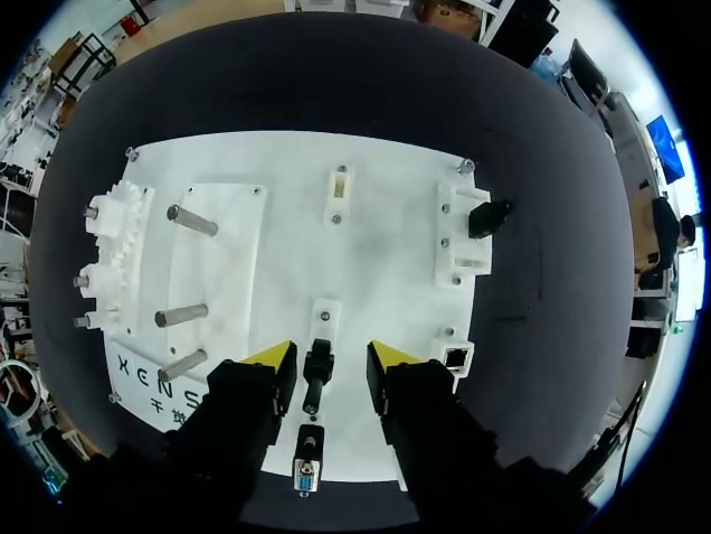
**Work out how far the Ethernet socket near (456, 356) is from the camera's viewpoint. Give it in inches.**
4.8 in or so.

**In this picture, how far from the camera is pixel (376, 446) in inches?**
Roughly 5.2 in from the viewpoint.

**Of the small white socket near (324, 316) and the black plug near (486, 216), which lies nearer to the camera?**
It's the black plug.

**How far back from the lens is pixel (329, 436) in inches?**
Around 5.1 in.

**pixel (377, 130) further than 8.3 in from cam
True or false?**
False.

**Range to pixel (148, 338) in inches?**
4.7 in.

